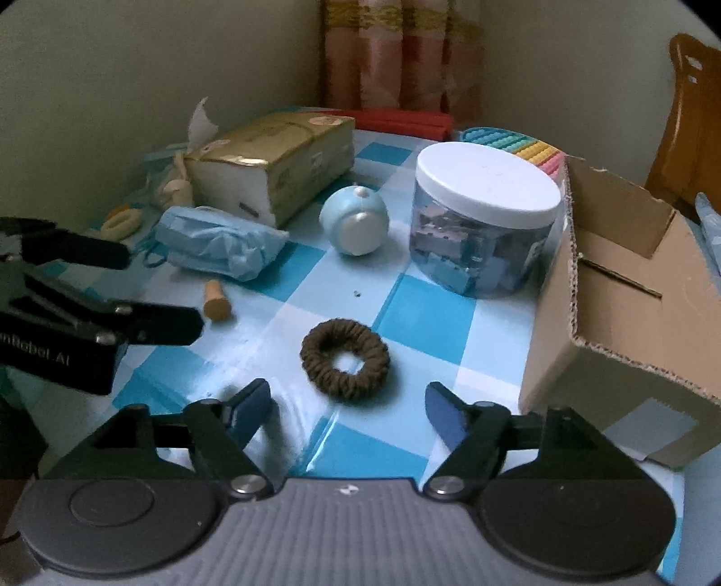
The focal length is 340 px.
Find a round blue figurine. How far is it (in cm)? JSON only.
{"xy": [354, 216], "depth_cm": 20.7}
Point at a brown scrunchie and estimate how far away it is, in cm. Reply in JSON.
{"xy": [331, 336], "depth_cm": 17.9}
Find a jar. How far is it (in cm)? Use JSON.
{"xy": [484, 206], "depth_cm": 16.5}
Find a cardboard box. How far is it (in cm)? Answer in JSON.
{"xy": [627, 338], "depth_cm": 18.3}
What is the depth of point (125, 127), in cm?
27.9
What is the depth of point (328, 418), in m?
0.158
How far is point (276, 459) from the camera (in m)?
0.143
